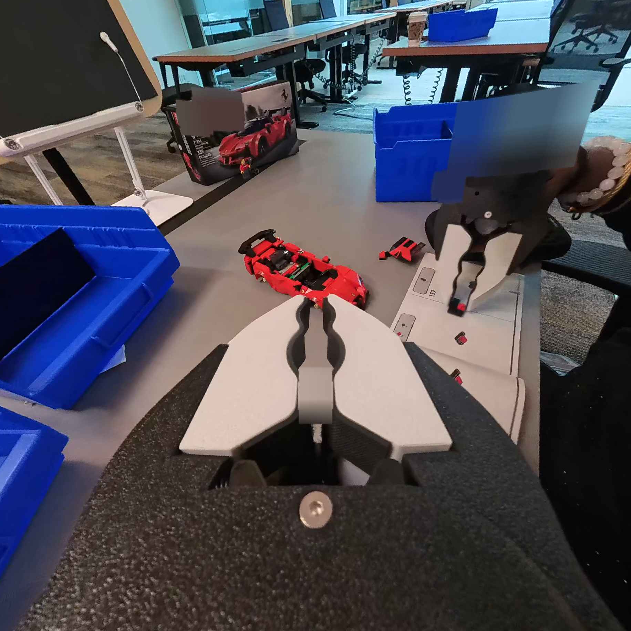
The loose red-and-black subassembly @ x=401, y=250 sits 38.6 cm from the camera.
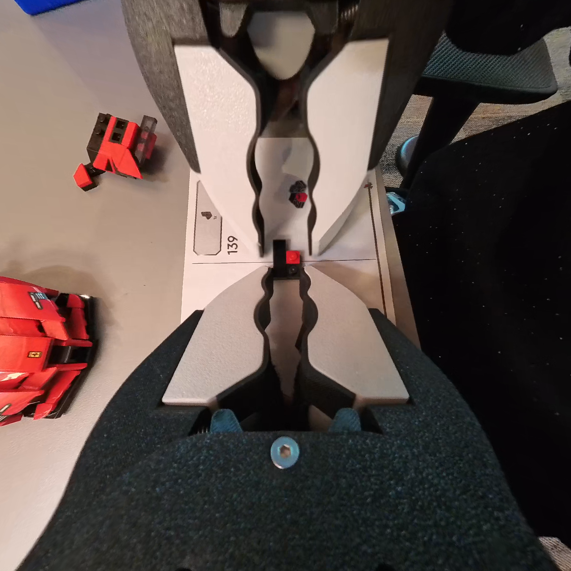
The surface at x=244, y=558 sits 3.8 cm from the camera.
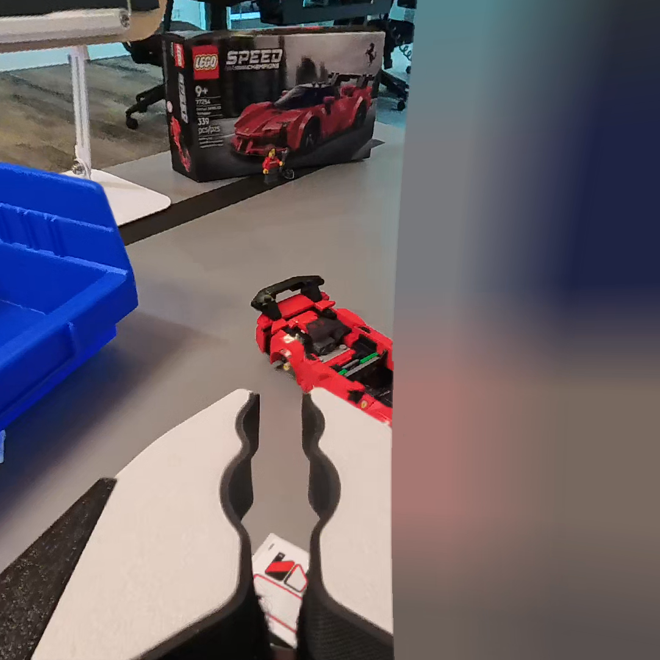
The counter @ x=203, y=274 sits 45.7 cm from the camera.
